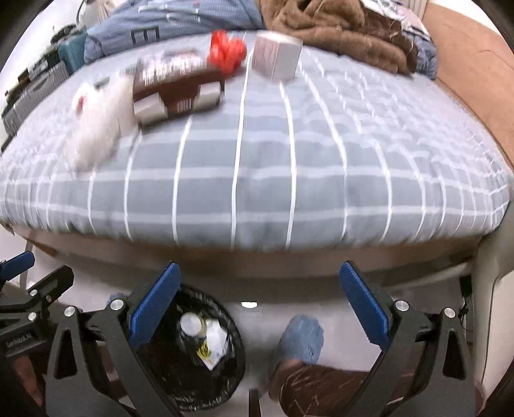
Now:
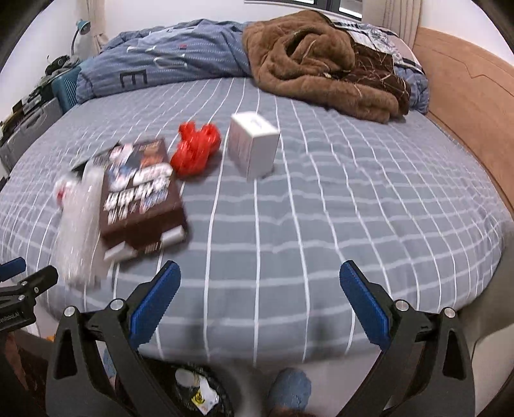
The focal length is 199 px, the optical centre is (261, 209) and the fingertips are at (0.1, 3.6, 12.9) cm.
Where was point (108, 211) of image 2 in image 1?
[144, 79]
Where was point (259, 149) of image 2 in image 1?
[284, 54]
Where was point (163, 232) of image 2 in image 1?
[202, 86]
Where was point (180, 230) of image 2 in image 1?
[218, 88]
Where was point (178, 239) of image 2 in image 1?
[212, 102]
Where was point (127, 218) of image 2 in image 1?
[166, 79]
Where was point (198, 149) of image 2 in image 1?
[228, 53]
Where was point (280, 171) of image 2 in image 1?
[300, 80]
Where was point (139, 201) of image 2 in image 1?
[178, 70]
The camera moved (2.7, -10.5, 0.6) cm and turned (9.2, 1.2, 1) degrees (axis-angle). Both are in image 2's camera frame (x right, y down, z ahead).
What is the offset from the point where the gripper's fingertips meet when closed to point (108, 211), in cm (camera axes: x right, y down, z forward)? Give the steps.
Match in image 1: (144, 79)
Lens distortion: too large to triangulate
Depth by eye ~ 15.1 cm
Right of the camera ~ -15.0 cm
Down from the camera ~ 0.2 cm
From the fingertips = (right, down, depth) - fingertips = (-15.0, 0.2, 15.1) - (0.1, 3.6, 12.9) = (-15.1, -3.4, 2.2) cm
Would the fingertips close on that exact spot? no
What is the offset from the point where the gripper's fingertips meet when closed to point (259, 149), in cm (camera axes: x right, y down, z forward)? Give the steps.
Match in image 1: (284, 54)
Lens distortion: too large to triangulate
Depth by eye ~ 24.2 cm
Right of the camera ~ -0.3 cm
Down from the camera ~ -7.6 cm
From the fingertips = (right, down, depth) - fingertips = (-0.3, -7.6, 24.2) - (0.1, 3.6, 12.9) = (-0.4, -11.2, 11.3) cm
Would the fingertips close on that exact spot? no
